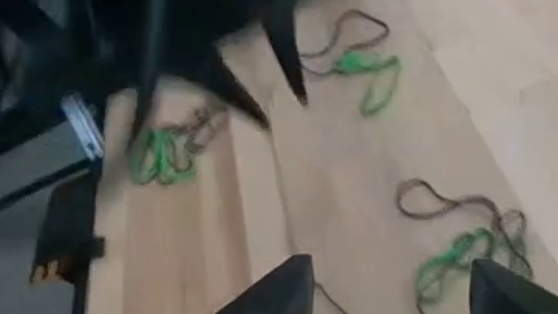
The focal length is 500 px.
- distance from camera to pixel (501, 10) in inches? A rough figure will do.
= 20
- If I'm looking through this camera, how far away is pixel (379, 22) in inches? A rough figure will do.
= 23
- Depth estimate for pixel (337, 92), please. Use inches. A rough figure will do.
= 21
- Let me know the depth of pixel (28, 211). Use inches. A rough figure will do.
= 92
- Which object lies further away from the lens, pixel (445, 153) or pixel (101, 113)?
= pixel (101, 113)
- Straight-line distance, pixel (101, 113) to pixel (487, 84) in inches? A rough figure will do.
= 21
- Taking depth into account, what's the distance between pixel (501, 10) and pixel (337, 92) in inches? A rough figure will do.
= 7
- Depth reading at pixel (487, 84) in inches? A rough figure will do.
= 18
